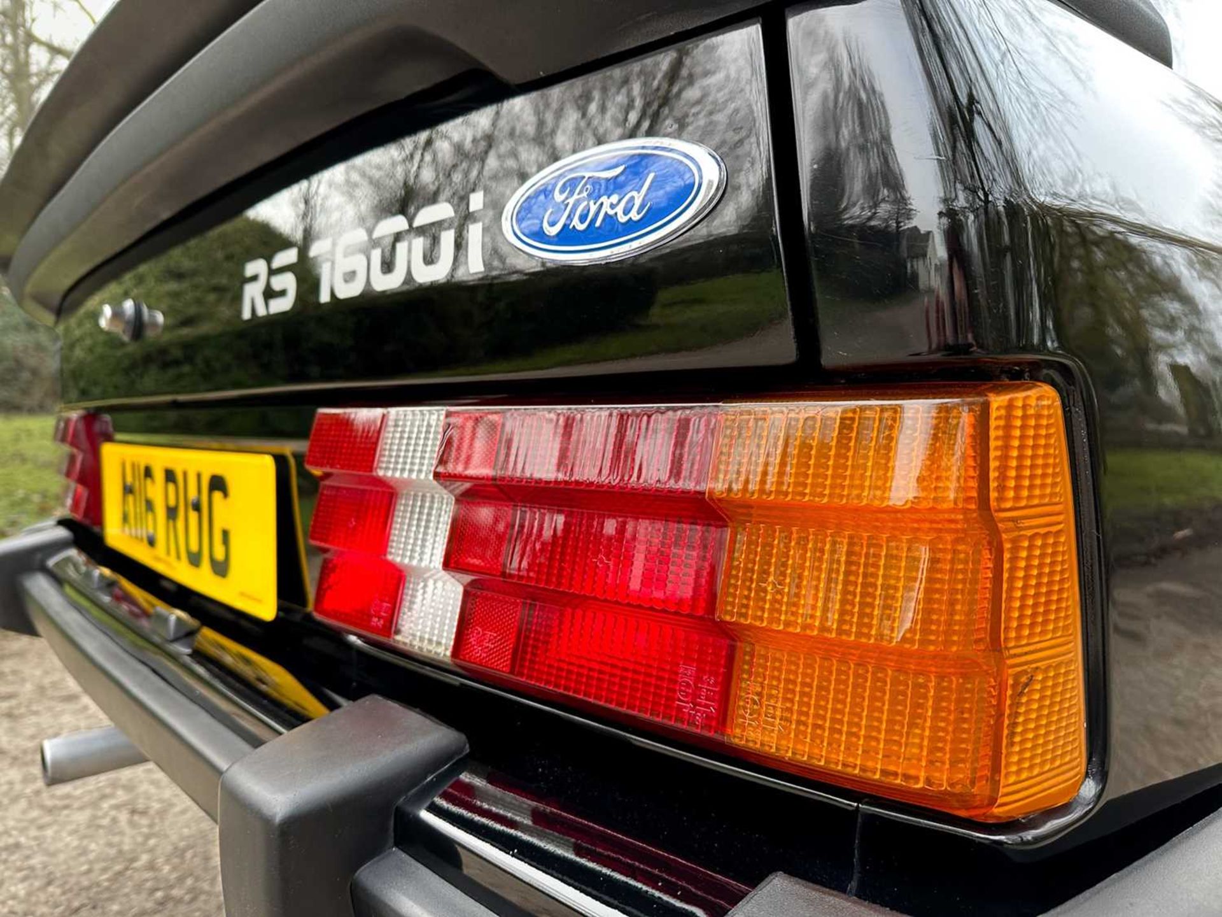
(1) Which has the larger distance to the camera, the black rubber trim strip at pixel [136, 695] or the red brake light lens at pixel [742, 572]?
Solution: The black rubber trim strip
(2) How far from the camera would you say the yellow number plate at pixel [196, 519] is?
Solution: About 997mm
